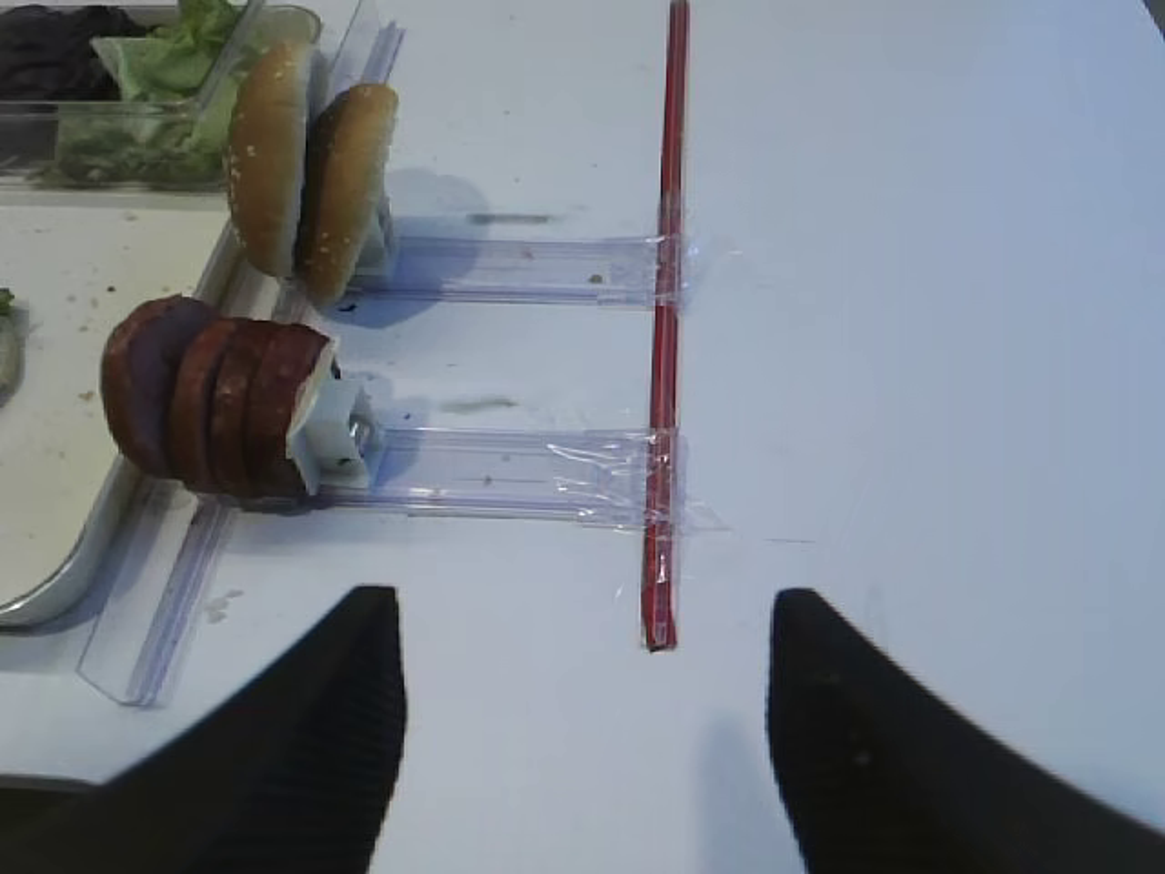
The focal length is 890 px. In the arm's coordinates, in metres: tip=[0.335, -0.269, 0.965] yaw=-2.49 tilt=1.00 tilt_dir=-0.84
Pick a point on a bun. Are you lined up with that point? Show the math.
Bun: pixel (281, 99)
Where the gripper would land if lowered straight down: (656, 868)
Error right in the picture ~ -0.116 m
Error up in the picture ~ 0.229 m
Picture right, in the arm's axes = (cos(yaw), sin(yaw)) = (cos(-2.49), sin(-2.49)) = (-0.795, -0.606)
Picture up, in the arm's axes = (-sin(yaw), cos(yaw)) = (0.606, -0.795)
Move = error right * picture right + error up * picture up = -0.116 * (-0.795, -0.606) + 0.229 * (0.606, -0.795) = (0.231, -0.112) m
Goal = tip + move = (0.335, -0.269) + (0.231, -0.112) = (0.566, -0.381) m
Length of the move = sqrt(0.231**2 + (-0.112)**2) = 0.257 m
Lined up (within 0.02 m)? 0.257 >= 0.02, so no
